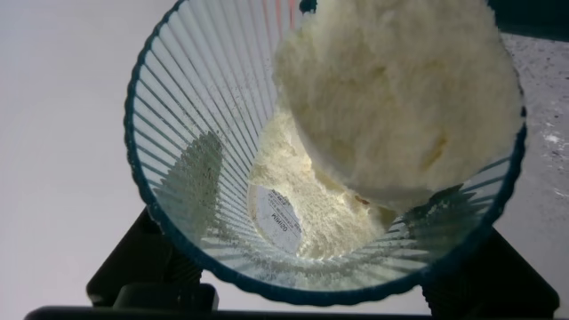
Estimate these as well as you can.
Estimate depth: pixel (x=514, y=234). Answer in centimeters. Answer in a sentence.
Looking through the camera, pixel (x=514, y=234) is about 51.6 centimeters away.

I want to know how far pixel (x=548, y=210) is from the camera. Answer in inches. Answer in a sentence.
The distance between the lens and pixel (x=548, y=210) is 13.9 inches.

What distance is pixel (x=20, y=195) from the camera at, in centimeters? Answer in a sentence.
The estimated depth of pixel (x=20, y=195) from the camera is 41.8 centimeters.

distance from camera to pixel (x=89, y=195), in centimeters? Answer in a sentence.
Pixel (x=89, y=195) sits 41.7 centimeters from the camera.

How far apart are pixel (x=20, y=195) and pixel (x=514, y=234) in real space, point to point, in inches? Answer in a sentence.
The 3D distance between pixel (x=20, y=195) and pixel (x=514, y=234) comes to 32.2 inches.

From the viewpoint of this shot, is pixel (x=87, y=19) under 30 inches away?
yes

